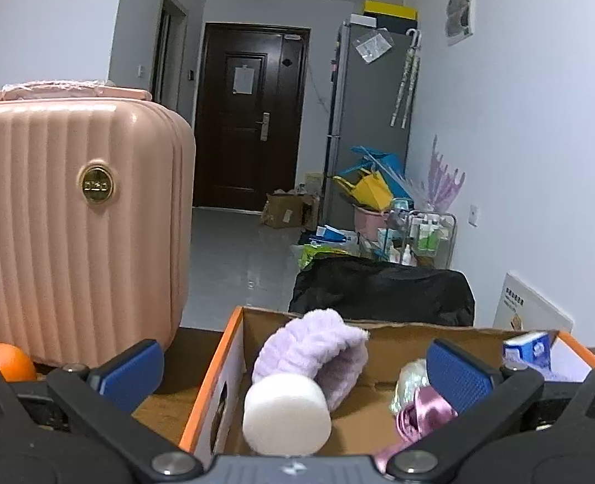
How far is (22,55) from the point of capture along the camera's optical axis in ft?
6.85

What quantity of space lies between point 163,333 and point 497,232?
1.44m

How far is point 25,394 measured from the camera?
0.254 feet

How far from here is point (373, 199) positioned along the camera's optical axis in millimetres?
2429

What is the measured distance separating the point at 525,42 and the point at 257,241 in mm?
2789

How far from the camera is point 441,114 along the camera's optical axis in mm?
2129

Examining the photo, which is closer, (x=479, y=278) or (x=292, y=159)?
(x=479, y=278)

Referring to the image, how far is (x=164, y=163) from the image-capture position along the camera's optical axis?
0.29 m

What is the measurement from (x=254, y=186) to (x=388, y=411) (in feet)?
14.41

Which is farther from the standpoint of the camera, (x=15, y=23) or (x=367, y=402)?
(x=15, y=23)

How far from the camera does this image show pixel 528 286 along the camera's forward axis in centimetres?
118.9

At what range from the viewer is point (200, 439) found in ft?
0.66

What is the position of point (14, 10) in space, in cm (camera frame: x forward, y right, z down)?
(199.6, -192.3, -157.1)

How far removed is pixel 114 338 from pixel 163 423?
0.08 metres

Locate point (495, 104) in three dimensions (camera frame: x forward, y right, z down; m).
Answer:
(1.509, 0.817, -0.568)

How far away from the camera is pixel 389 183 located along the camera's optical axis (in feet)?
7.93

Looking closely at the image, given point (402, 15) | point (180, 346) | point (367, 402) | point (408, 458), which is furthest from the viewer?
point (402, 15)

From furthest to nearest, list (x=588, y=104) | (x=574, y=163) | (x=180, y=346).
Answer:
(x=574, y=163) > (x=588, y=104) > (x=180, y=346)

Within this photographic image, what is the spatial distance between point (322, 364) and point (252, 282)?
244.7 cm

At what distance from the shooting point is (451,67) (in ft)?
6.56

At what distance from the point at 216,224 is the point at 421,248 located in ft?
8.53

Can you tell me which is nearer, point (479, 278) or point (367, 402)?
point (367, 402)

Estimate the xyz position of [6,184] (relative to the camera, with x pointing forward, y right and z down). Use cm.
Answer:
(26.1, -22.4, -4.5)
